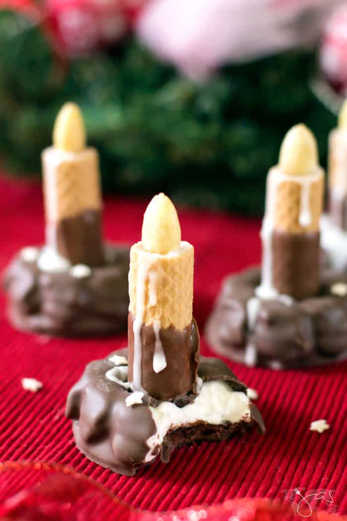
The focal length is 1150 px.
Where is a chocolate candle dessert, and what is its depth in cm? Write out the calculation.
Position in the image: (157, 364)
Edges: (145, 465), (172, 204)
Size in pixels = sqrt((172 - 145)**2 + (465 - 204)**2) = 262 px
True size ~ 8.6 cm
Depth = focal length * true size / size in pixels = 1150 * 8.6 / 262 = 37.7 cm
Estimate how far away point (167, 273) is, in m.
0.368
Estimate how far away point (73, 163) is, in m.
0.456
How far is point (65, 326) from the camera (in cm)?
46.8
